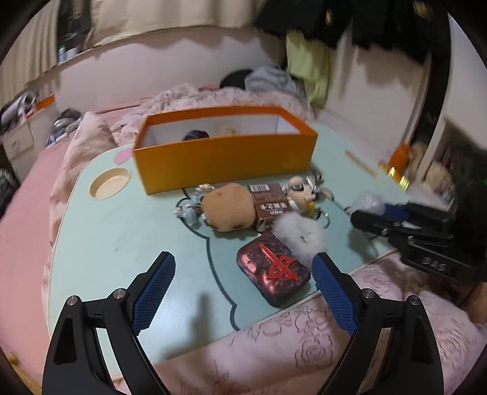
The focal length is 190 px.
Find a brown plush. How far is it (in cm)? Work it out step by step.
Pixel: (229, 209)
Opposite edges: (204, 212), (253, 202)
Size in pixels = √((253 − 204)² + (212 − 202)²) = 50 px
True size ≈ 4.9 cm
Distance from the camera = focal length × true size ÷ size in pixels = 190 × 4.9 ÷ 50 = 18.6 cm
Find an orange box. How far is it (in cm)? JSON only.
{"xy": [273, 142], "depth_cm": 21.5}
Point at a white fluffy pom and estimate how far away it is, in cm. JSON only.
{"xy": [300, 233], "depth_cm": 16.1}
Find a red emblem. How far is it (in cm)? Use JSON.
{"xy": [279, 263], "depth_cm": 13.9}
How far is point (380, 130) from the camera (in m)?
0.643
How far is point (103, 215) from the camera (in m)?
0.192
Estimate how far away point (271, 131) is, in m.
0.338
